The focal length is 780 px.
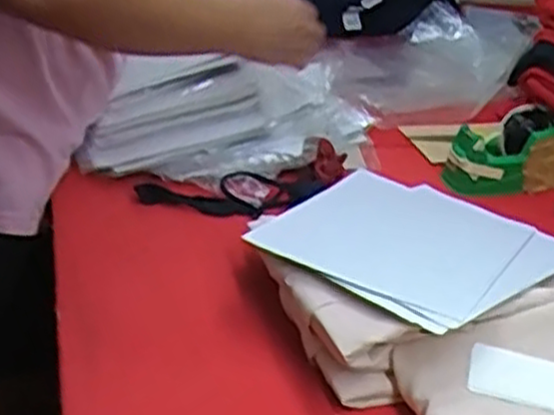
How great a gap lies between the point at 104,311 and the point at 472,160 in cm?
46.7

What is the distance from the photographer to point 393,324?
614mm

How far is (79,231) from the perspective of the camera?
30.56 inches

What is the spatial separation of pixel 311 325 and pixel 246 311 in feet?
0.298

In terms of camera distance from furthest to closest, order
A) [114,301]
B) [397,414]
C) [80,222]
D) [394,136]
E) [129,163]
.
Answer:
[394,136] → [129,163] → [80,222] → [114,301] → [397,414]

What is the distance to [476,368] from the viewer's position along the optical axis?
61.7 cm

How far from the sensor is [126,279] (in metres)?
0.706

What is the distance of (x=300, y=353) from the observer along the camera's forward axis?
2.184 ft

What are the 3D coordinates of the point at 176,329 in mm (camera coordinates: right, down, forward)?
(-86, 104, 668)

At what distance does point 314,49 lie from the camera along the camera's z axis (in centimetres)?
94.7

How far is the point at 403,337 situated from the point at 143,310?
22.7 cm

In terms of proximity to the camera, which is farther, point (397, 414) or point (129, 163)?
point (129, 163)

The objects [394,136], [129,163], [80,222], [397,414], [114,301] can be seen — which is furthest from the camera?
[394,136]

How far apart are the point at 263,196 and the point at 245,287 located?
0.174 m

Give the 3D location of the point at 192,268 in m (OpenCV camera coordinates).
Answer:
(-0.080, 0.058, 0.740)

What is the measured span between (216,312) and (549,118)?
50.7 cm

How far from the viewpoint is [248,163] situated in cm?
88.9

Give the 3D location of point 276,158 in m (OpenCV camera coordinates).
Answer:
(-0.001, -0.056, 0.894)

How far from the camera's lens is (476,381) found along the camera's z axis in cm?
60.9

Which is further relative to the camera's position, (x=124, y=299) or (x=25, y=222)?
(x=25, y=222)

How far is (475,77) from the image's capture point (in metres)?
1.207

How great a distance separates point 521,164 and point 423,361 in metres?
0.405

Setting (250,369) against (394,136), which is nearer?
(250,369)
